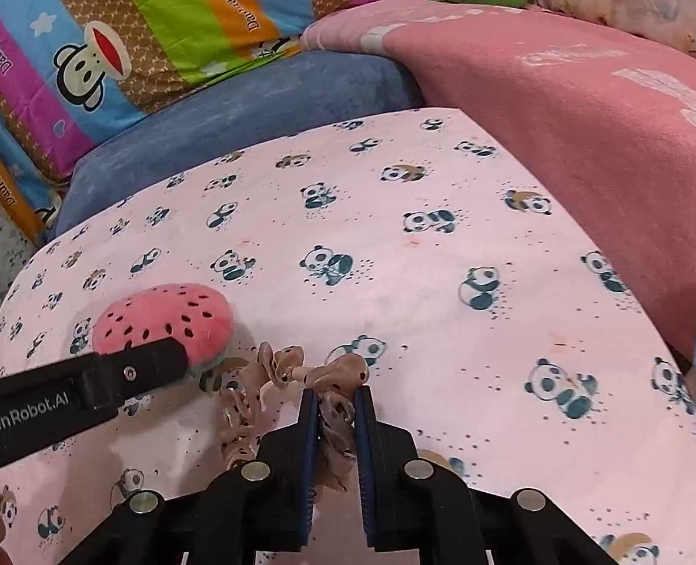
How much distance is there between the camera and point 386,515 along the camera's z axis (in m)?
0.064

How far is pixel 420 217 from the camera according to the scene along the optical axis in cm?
24.5

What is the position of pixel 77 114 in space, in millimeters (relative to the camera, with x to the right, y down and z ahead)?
(-638, -421, 628)

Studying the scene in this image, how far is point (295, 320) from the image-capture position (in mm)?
205

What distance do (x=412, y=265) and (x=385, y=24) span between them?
67.5cm

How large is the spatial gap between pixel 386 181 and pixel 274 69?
69.3 cm

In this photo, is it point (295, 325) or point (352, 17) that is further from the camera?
point (352, 17)

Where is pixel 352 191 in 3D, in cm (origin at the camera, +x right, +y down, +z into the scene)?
(0.4, -7.2, 28.3)

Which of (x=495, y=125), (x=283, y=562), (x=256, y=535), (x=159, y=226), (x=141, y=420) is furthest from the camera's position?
(x=495, y=125)

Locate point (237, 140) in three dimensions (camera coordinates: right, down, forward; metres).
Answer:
(-0.179, -0.237, 0.551)

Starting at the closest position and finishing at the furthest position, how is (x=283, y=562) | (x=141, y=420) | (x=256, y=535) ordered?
(x=256, y=535) → (x=283, y=562) → (x=141, y=420)

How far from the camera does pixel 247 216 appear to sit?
0.951 feet

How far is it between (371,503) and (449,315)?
131 millimetres

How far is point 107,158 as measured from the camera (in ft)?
1.931

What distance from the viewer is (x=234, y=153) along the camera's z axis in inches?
15.89

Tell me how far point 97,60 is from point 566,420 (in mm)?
1000

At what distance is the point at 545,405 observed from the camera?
0.140 metres

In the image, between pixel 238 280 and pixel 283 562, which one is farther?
pixel 238 280

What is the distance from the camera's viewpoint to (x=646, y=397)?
0.126 meters

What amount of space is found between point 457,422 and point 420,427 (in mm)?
17

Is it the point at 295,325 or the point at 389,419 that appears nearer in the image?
the point at 389,419

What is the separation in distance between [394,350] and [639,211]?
0.334 meters

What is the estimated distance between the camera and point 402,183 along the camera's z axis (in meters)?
0.277
